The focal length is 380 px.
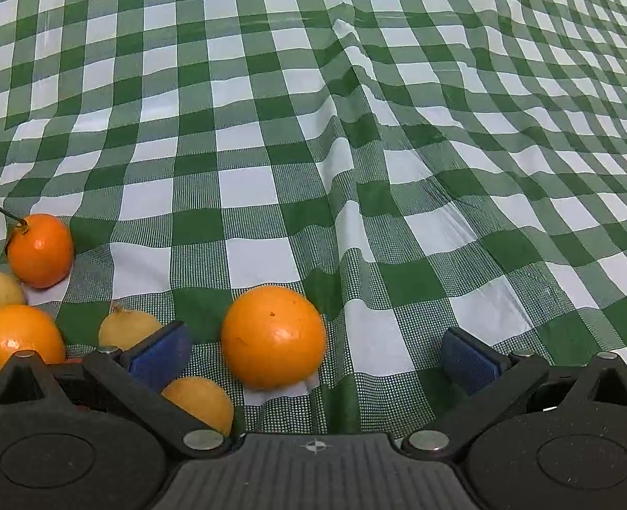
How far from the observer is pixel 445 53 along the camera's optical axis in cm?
31.6

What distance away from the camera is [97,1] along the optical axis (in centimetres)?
27.8

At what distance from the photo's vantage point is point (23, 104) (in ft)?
0.876

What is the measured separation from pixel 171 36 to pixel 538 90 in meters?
0.375

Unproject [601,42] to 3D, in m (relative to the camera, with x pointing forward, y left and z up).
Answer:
(0.375, -0.422, 0.306)

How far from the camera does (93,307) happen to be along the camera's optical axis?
15.5cm

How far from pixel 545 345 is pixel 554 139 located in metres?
0.232

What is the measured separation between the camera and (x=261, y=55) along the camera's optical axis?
0.301 meters

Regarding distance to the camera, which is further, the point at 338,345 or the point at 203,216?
the point at 203,216

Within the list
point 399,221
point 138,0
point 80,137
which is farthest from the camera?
point 138,0

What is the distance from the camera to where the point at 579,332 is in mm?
140

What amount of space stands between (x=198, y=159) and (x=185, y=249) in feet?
0.269

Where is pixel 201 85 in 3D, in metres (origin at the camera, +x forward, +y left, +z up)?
(0.286, 0.093, 0.139)

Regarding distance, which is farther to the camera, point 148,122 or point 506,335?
point 148,122

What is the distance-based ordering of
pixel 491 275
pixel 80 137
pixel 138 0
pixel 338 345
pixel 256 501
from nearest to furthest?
pixel 256 501, pixel 338 345, pixel 491 275, pixel 80 137, pixel 138 0

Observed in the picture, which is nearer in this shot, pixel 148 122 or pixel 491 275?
pixel 491 275

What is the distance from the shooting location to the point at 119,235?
186mm

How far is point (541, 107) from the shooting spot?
1.015 ft

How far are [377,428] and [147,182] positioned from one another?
19.0 centimetres

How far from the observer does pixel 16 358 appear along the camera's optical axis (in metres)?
0.072

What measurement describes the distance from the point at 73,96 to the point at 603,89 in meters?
0.589

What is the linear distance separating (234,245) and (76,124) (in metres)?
0.204

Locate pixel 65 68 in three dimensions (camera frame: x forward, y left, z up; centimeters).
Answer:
(27.7, 23.8, 17.5)
